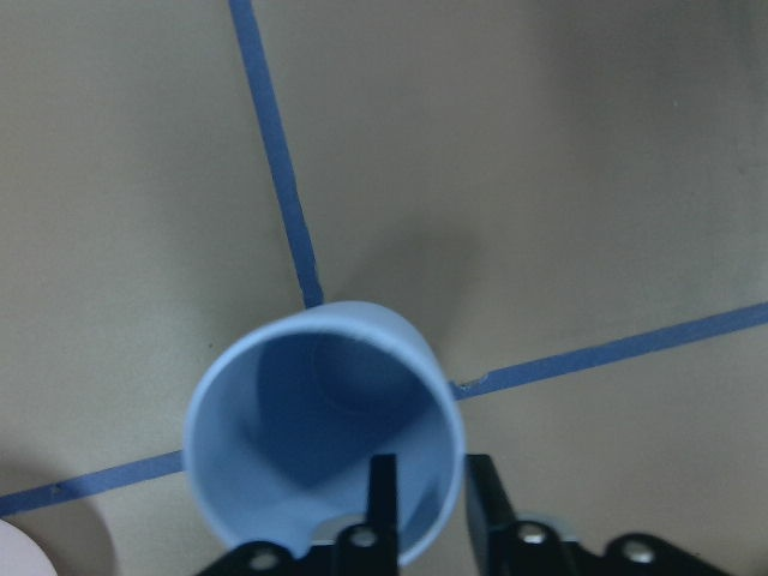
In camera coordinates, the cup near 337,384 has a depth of 10.1 inches.
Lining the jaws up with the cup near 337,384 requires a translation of 1.4 inches to the left and 0.1 inches up.
